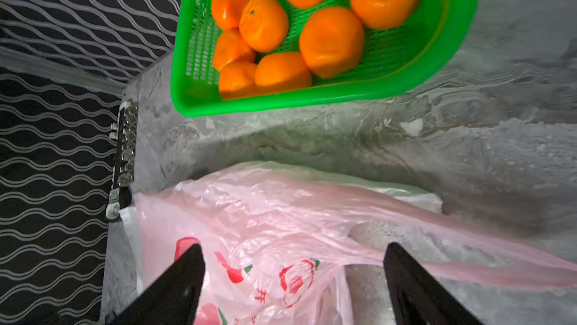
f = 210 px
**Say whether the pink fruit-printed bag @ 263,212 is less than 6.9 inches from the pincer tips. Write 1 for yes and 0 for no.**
1

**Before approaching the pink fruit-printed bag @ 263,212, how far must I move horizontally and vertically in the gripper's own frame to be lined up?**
left 1.4 inches, down 3.0 inches

